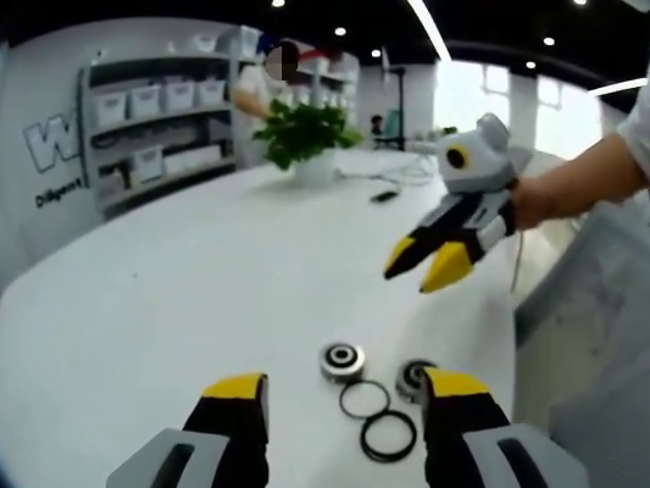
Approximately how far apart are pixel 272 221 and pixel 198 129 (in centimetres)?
253.6

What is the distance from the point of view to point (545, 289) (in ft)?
0.77

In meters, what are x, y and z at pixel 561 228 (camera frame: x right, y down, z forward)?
(3.058, -0.247, 2.340)

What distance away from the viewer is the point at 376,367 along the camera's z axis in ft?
0.75

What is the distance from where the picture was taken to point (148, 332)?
0.885 ft

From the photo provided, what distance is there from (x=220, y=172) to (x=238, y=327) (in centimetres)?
278.5

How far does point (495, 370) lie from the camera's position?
7.86 inches

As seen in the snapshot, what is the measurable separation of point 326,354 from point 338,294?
118 mm

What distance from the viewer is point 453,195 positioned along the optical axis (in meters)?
0.26

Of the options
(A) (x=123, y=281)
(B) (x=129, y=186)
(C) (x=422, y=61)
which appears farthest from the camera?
(C) (x=422, y=61)

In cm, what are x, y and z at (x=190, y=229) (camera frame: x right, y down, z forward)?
(-33.1, -3.7, 58.1)

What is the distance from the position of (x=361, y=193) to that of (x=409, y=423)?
0.68 metres

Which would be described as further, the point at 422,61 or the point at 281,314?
the point at 422,61

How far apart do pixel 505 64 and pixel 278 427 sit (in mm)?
5972

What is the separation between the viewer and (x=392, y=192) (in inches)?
29.26

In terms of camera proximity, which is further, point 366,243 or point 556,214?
point 366,243

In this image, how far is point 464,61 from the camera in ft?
12.03

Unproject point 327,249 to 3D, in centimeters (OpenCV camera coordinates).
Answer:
(0.4, 1.0, 45.3)

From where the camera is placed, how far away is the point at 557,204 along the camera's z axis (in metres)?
0.20

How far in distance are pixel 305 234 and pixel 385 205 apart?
26.4 cm

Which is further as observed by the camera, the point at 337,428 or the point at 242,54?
the point at 242,54

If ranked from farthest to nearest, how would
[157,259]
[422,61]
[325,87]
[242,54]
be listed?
[422,61] > [325,87] > [242,54] > [157,259]

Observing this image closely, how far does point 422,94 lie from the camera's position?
170.63 inches
